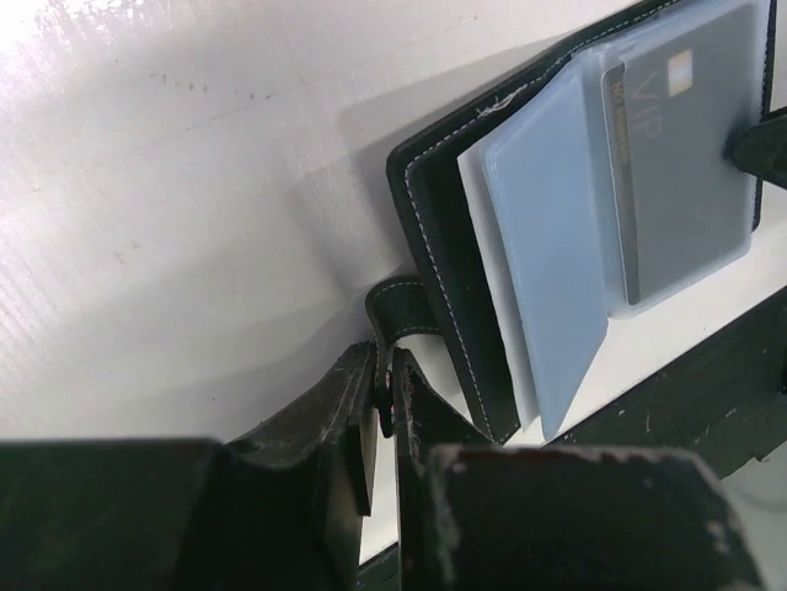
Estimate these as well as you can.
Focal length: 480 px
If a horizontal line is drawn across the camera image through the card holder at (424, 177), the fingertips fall below it.
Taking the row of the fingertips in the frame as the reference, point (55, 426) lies below it.
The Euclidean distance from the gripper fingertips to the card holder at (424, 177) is 2 in.
